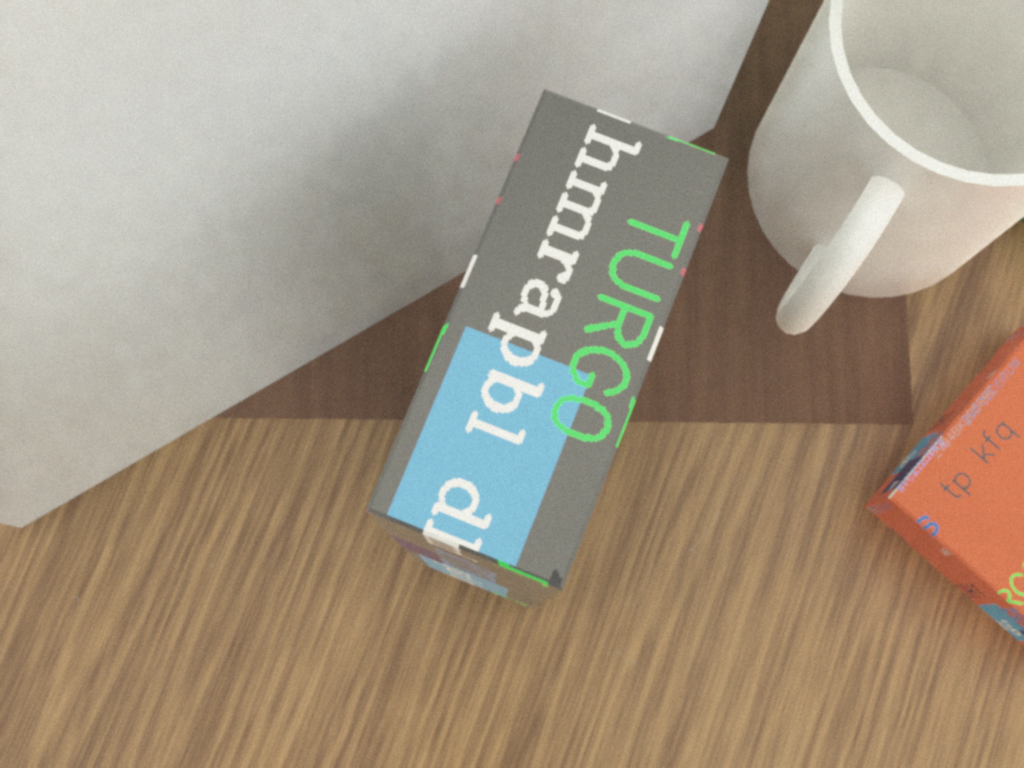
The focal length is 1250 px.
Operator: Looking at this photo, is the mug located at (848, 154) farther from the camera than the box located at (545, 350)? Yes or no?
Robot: yes
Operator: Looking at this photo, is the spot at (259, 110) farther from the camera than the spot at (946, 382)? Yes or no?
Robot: no
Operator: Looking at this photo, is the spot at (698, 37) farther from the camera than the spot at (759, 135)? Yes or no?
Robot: no
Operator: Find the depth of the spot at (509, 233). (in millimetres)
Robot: 242 mm
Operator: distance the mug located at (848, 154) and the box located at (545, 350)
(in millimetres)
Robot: 140 mm
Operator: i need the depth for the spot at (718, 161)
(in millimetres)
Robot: 245 mm
